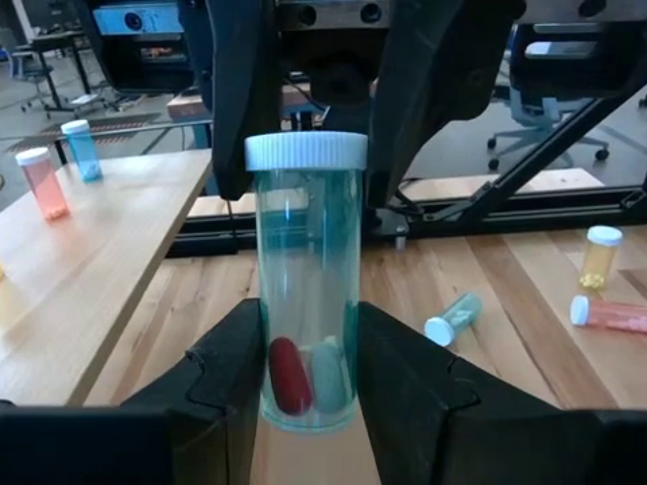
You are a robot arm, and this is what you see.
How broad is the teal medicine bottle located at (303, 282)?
2.2 cm.
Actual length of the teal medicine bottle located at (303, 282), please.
6.4 cm.
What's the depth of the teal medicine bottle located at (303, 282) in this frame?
9.3 cm.
